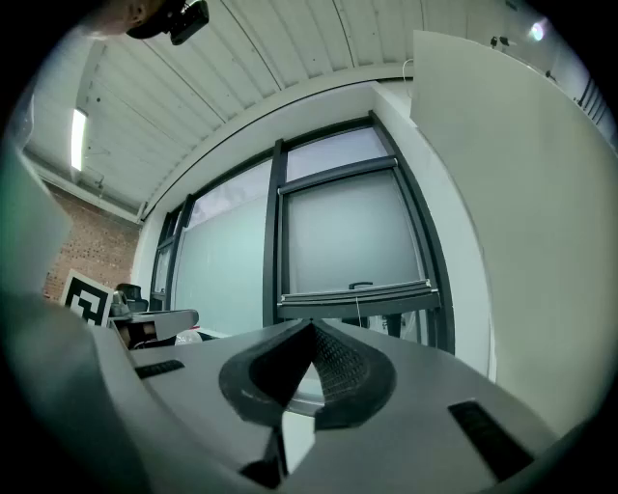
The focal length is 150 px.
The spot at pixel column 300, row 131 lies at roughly 48.9 in from the camera.
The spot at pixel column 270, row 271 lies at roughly 32.8 in from the camera.
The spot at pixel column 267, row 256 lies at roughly 34.3 in from the camera.
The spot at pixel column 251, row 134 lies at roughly 48.3 in from the camera.
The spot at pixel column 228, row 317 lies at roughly 39.6 in from the camera.
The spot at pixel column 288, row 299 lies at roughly 31.0 in from the camera.
